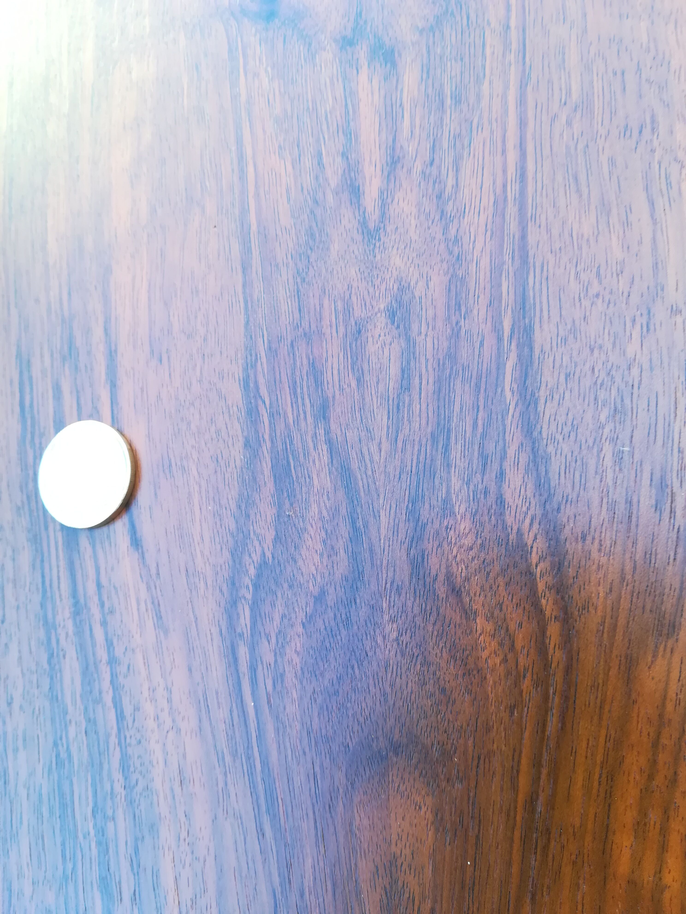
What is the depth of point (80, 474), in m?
0.149
